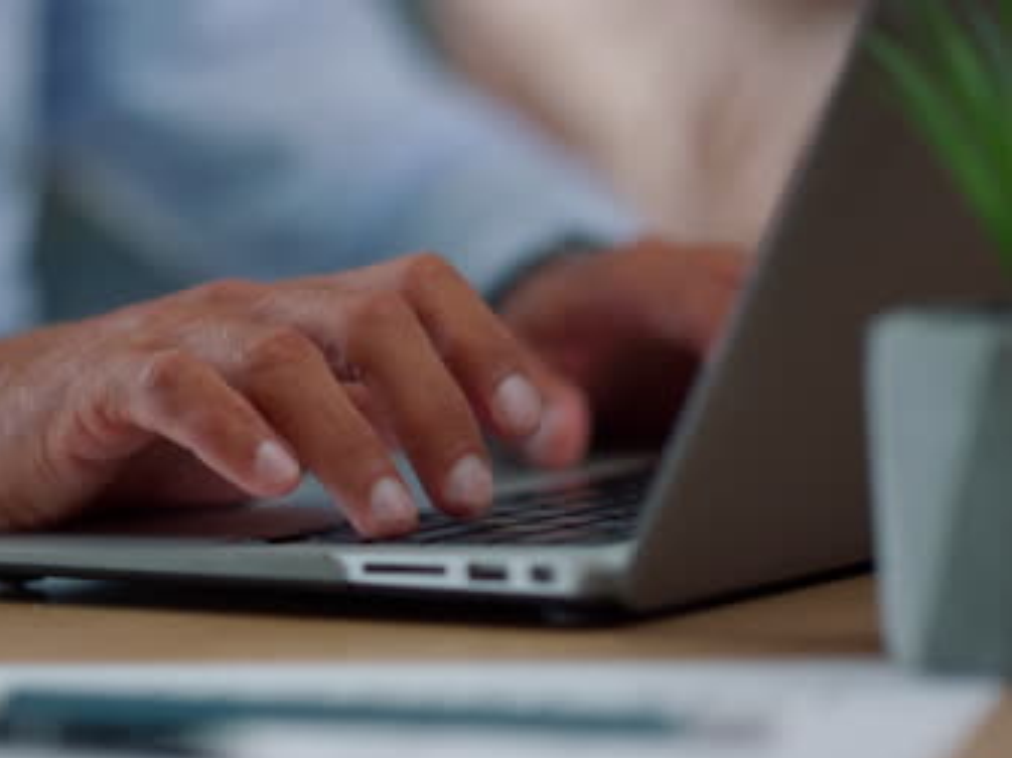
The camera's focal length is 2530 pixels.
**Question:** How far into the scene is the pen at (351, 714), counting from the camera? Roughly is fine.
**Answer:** About 545 mm

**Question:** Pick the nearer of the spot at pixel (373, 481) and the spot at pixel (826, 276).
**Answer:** The spot at pixel (826, 276)

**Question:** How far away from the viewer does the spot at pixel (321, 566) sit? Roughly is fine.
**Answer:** About 697 mm

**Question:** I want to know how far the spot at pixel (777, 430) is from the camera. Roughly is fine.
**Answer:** About 648 mm

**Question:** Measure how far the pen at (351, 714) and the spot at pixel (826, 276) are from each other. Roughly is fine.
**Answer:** About 167 mm

